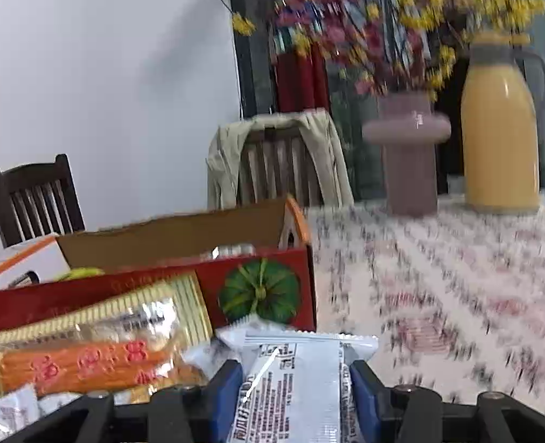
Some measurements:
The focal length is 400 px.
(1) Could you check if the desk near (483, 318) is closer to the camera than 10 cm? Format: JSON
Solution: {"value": false}
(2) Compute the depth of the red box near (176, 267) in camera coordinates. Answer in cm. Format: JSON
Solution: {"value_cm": 27.0}
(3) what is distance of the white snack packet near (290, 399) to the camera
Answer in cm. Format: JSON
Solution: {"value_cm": 12.0}
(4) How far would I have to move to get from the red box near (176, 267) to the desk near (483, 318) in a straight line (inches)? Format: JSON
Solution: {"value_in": 9.2}
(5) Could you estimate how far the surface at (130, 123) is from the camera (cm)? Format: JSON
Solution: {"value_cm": 188.8}
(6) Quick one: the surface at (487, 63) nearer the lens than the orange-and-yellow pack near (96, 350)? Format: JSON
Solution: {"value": false}
